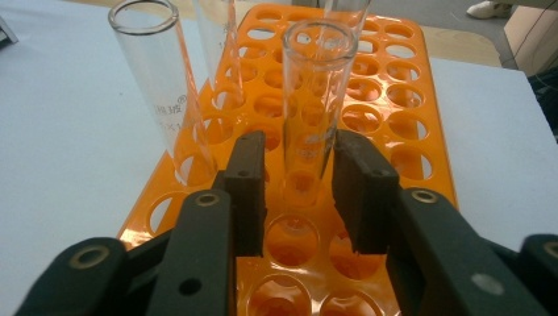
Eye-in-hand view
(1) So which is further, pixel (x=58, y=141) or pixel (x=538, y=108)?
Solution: Pixel (x=538, y=108).
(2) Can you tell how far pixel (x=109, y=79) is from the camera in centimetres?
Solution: 23.3 centimetres.
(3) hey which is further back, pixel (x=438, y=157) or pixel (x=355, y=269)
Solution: Pixel (x=438, y=157).
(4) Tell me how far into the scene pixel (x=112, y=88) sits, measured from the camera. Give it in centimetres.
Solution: 22.6 centimetres.
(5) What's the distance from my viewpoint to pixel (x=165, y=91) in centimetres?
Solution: 7.6 centimetres.
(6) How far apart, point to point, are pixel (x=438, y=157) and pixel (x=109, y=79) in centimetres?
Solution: 24.3 centimetres.
